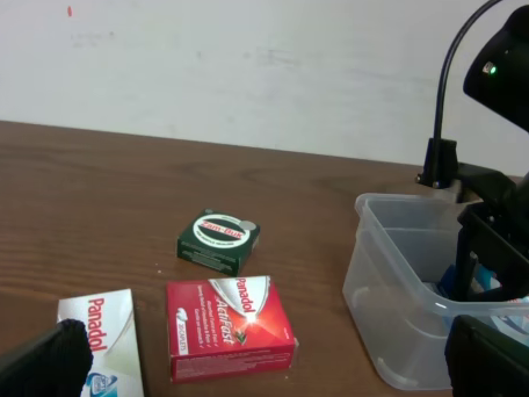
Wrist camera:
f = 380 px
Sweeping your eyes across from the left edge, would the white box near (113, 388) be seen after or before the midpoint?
before

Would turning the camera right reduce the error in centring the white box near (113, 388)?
no

